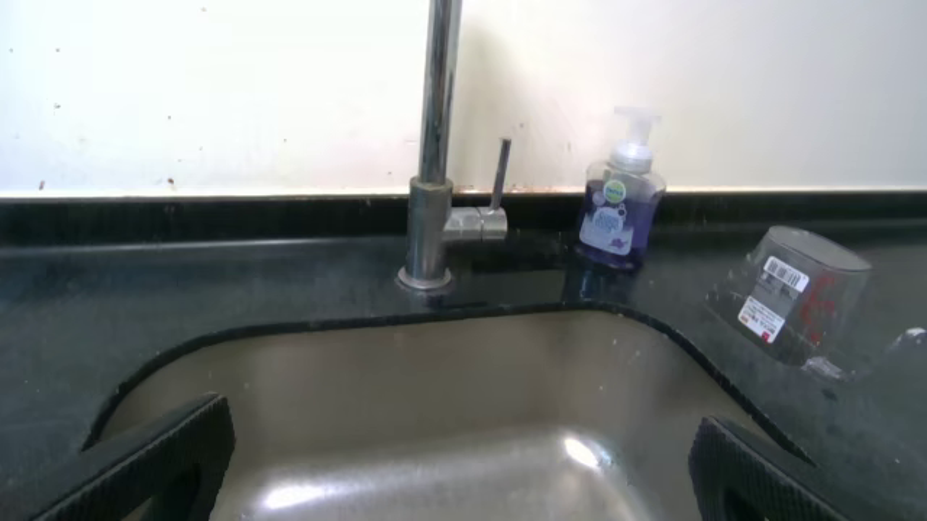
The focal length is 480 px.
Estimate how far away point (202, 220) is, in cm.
45.8
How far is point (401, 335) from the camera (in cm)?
40.7
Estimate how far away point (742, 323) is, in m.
0.425
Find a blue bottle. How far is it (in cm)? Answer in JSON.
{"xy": [626, 188], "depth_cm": 48.2}
